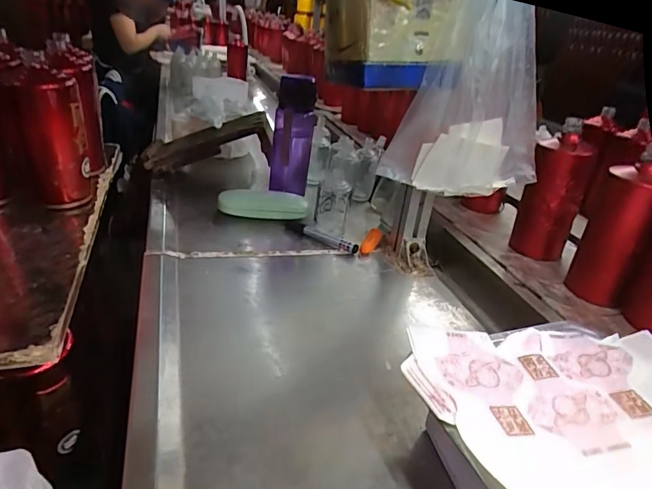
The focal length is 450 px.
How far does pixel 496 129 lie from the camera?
57.1 centimetres

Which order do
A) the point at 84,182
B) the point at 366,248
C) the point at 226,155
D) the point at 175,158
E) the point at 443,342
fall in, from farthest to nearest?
the point at 226,155, the point at 175,158, the point at 366,248, the point at 84,182, the point at 443,342

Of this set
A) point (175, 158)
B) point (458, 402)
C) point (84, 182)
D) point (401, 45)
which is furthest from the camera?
point (175, 158)

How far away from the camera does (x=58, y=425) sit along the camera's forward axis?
0.470 m

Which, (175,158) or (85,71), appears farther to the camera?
(175,158)

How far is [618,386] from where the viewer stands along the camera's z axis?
1.415ft

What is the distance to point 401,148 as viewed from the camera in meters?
0.607

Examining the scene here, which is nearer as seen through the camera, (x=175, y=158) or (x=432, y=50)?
(x=432, y=50)

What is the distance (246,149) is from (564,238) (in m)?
0.669

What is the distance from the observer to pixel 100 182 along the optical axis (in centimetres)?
72.6

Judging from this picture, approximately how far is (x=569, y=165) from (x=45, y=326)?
2.240ft

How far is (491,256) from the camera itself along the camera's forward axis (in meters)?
0.709

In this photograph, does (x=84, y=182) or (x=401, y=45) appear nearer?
(x=401, y=45)

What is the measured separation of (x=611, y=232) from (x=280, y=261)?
0.458 metres

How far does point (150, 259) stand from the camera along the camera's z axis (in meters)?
0.618

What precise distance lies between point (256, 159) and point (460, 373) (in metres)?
0.804

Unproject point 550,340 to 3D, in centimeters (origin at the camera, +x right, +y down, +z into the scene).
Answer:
(23.4, 10.0, 46.9)

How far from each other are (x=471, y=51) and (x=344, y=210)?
1.084 ft

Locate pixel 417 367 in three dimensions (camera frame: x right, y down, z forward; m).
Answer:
(0.081, 0.108, 0.394)

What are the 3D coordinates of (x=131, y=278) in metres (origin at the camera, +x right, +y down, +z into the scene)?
(-0.371, 0.065, 0.859)

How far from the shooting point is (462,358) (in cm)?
41.7

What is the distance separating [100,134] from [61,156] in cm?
21.3

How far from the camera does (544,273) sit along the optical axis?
27.05 inches
